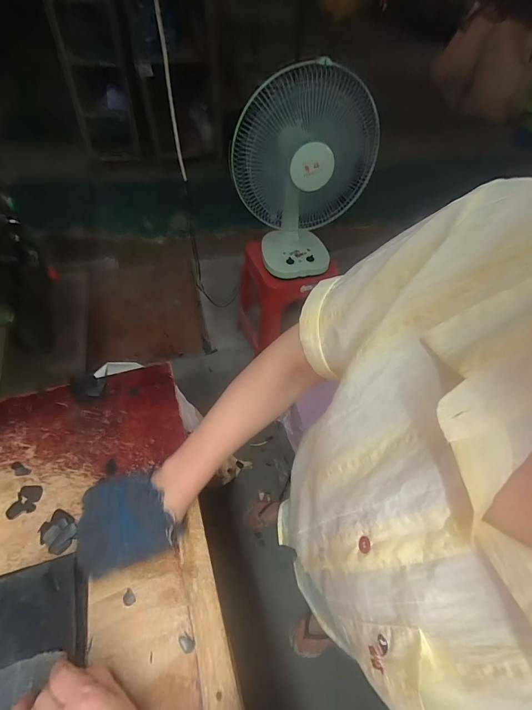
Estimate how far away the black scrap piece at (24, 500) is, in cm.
43.2
